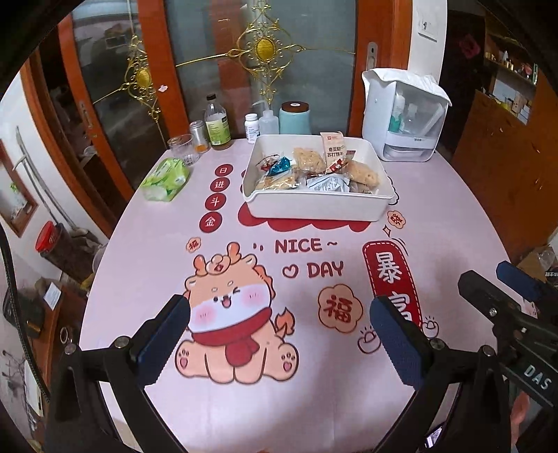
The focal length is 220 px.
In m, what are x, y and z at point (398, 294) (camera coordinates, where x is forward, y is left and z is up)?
(0.347, -0.228, -0.110)

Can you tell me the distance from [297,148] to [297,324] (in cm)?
41.9

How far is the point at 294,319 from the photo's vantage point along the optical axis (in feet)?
1.10

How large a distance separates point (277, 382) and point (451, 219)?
58.4cm

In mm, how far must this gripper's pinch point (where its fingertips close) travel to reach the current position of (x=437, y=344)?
96

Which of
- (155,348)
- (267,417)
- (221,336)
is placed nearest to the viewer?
(155,348)

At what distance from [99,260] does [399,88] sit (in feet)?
5.95

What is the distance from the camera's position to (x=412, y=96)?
430mm

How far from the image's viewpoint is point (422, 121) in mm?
483

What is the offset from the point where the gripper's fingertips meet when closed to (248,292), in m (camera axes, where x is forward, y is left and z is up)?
(0.240, 0.050, -0.065)

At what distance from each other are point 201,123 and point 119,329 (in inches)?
24.88

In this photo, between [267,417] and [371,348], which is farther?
[371,348]

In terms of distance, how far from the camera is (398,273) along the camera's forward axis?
0.37 metres

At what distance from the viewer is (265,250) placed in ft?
1.39

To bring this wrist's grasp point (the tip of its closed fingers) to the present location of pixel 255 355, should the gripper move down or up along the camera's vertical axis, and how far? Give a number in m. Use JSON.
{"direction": "down", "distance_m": 0.154}

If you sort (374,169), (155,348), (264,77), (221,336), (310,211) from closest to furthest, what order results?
(155,348) < (221,336) < (310,211) < (374,169) < (264,77)

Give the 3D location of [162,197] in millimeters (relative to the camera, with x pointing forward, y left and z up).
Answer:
(521, 313, 107)

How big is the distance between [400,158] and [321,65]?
15.81 inches

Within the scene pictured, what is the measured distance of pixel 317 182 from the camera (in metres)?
0.45

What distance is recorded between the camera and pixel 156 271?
1.318 feet

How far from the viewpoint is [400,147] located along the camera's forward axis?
54.6 cm

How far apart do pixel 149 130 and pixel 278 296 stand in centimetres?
83.7

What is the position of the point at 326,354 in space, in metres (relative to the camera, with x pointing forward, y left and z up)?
(0.297, -0.078, -0.187)

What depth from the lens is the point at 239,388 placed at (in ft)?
0.88

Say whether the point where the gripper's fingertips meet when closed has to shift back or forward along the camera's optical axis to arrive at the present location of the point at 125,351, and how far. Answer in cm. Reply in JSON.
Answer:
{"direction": "back", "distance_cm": 7.2}

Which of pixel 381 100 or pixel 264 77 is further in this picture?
pixel 264 77

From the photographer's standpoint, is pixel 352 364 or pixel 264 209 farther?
pixel 264 209
